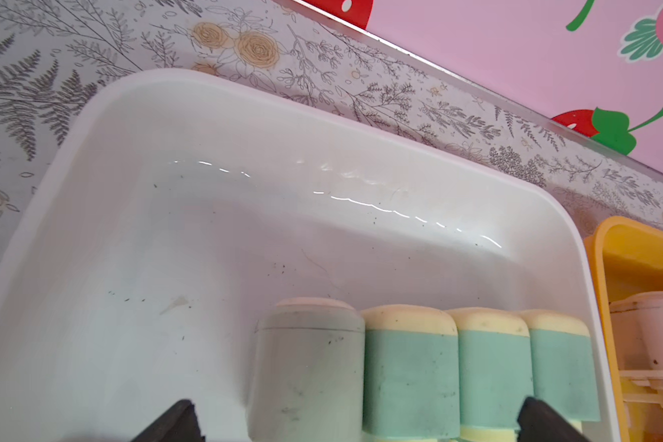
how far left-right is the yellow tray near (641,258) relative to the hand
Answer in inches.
11.4 in to the right, more or less.

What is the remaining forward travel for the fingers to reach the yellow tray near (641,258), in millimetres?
231 mm forward.

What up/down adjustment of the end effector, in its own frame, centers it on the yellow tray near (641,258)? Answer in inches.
Move 4.0 in down.

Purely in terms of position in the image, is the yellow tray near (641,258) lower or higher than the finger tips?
The yellow tray near (641,258) is higher in the image.

